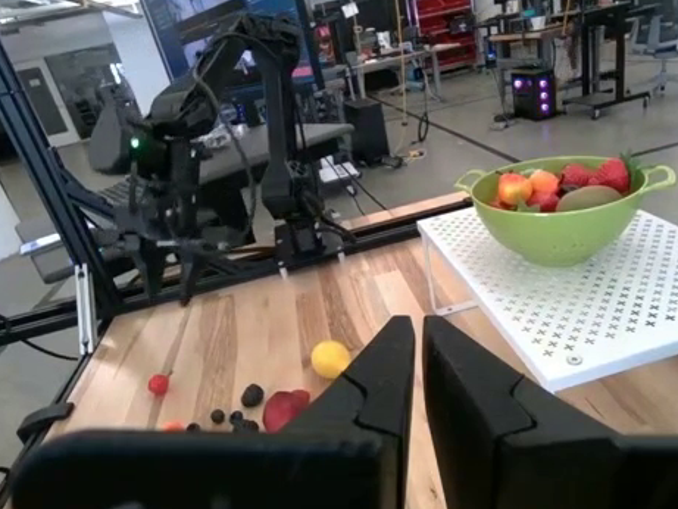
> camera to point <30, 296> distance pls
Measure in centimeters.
312.0
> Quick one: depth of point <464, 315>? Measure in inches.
25.0
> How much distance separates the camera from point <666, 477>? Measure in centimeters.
3.5
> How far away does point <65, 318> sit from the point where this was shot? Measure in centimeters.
87.7
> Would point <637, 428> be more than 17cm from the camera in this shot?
Yes
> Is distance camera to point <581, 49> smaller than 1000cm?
Yes
